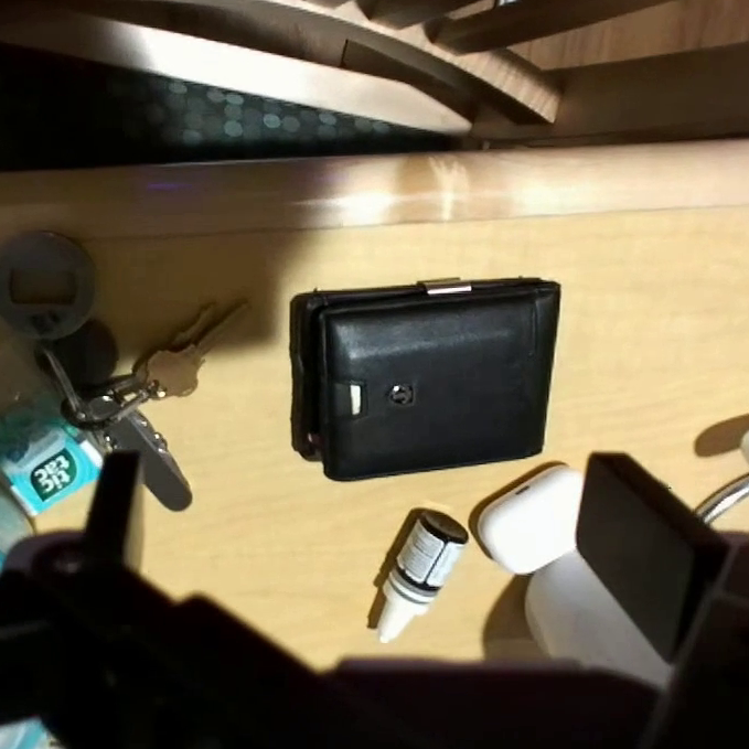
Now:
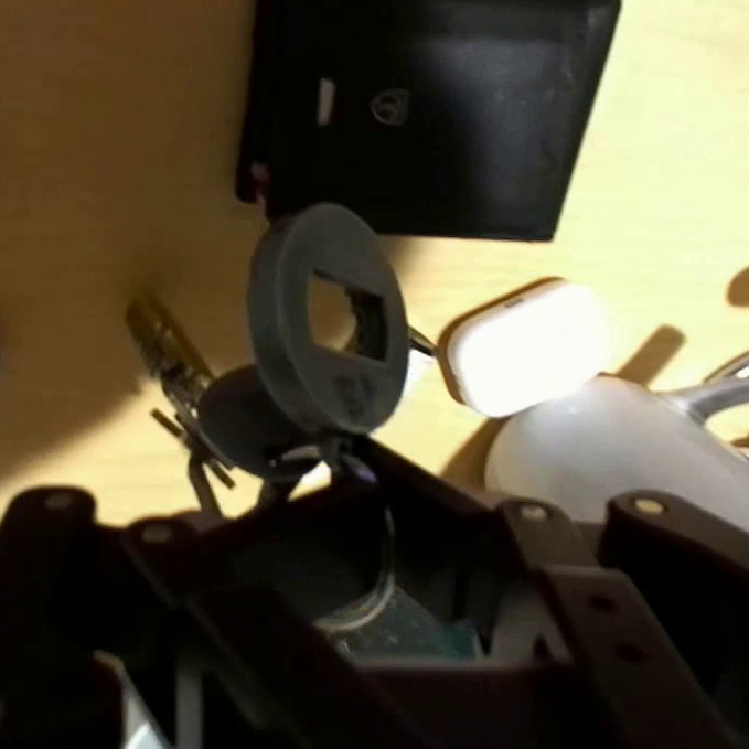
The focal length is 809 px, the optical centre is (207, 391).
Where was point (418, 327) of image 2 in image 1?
[450, 513]
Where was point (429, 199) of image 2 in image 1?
[443, 441]
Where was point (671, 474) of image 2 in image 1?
hidden
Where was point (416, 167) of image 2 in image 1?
[429, 424]
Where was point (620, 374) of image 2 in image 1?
hidden
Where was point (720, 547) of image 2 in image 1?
on the gripper
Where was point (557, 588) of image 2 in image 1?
on the gripper
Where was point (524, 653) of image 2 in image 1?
on the gripper
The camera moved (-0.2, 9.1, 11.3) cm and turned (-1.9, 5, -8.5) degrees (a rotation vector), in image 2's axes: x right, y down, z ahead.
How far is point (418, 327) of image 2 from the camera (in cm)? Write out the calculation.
Same point in image 1: (450, 513)
Lens distortion: small
Corrected for the turn = (450, 513) rotated by (1.9, -5, 8.5) degrees = (356, 512)
Parallax in y = 512 - 327 = 185 px
Pixels from centre = 512 - 391 = 121 px
Depth = (focal length × move down - pixels from centre × move ahead) / parallax = (809 × 9.1 - 121 × 11.3) / 185 = (7361.9 - 1367.3) / 185 = 5994.6 / 185 = 32.4 cm
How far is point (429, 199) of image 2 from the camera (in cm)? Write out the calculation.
Same point in image 1: (443, 441)
Lens distortion: small
Corrected for the turn = (443, 441) rotated by (1.9, -5, 8.5) degrees = (360, 442)
Parallax in y = 442 - 199 = 243 px
Pixels from centre = 442 - 391 = 51 px
Depth = (focal length × move down - pixels from centre × move ahead) / parallax = (809 × 9.1 - 51 × 11.3) / 243 = (7361.9 - 576.3) / 243 = 6785.6 / 243 = 27.9 cm
